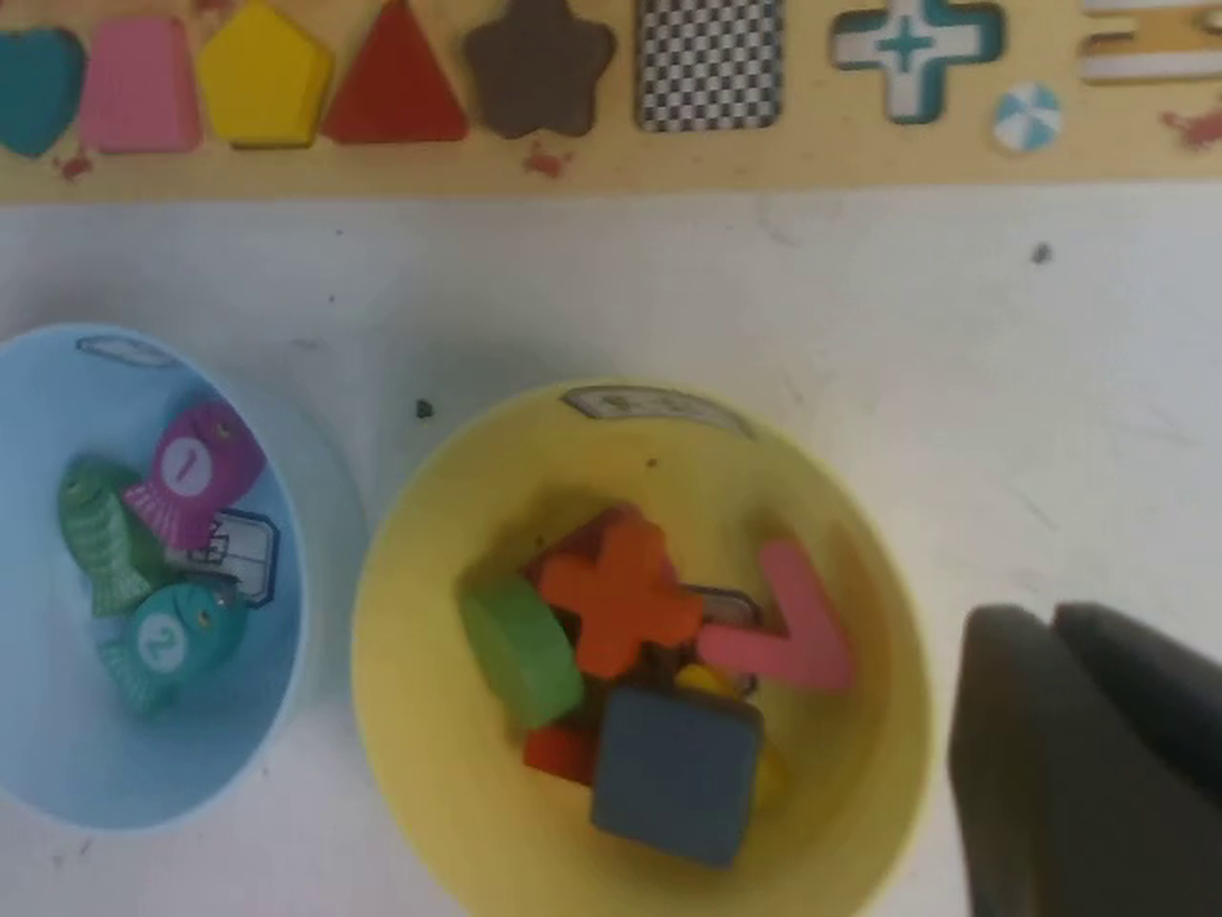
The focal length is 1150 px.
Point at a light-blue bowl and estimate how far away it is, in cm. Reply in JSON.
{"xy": [100, 390], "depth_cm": 30.8}
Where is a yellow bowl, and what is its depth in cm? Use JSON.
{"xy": [503, 831], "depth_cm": 25.9}
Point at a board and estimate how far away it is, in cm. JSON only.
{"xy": [833, 134], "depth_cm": 26.1}
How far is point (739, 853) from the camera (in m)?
0.256
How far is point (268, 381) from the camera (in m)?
0.312
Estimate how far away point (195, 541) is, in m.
0.311
